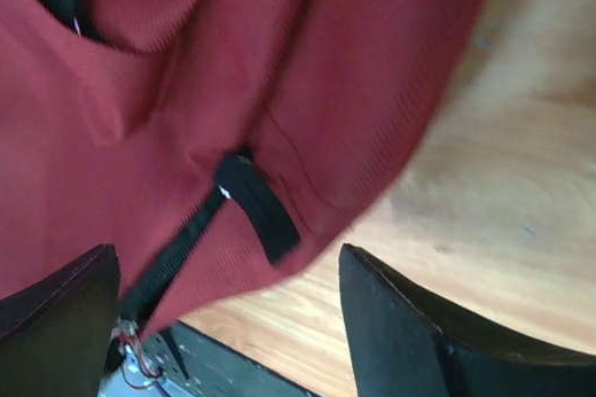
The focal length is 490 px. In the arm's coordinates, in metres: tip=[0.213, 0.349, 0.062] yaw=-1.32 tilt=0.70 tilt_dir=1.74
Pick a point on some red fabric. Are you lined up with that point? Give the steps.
Red fabric: pixel (320, 12)
Where the gripper would land if lowered straight down: (225, 240)
Error right in the picture: about 0.013 m
Error up in the picture: about 0.070 m
Picture right, in the arm's axes = (cos(yaw), sin(yaw)) = (cos(-1.32), sin(-1.32)) = (0.248, -0.969)
Picture up, in the arm's axes = (-sin(yaw), cos(yaw)) = (0.969, 0.248)
Move = error right * picture right + error up * picture up = 0.013 * (0.248, -0.969) + 0.070 * (0.969, 0.248) = (0.071, 0.005) m
Goal = tip + move = (0.213, 0.349) + (0.071, 0.005) = (0.284, 0.354) m
Distance to move = sqrt(0.071^2 + 0.005^2) = 0.071 m
Lined up (within 0.02 m)? 0.071 >= 0.02, so no
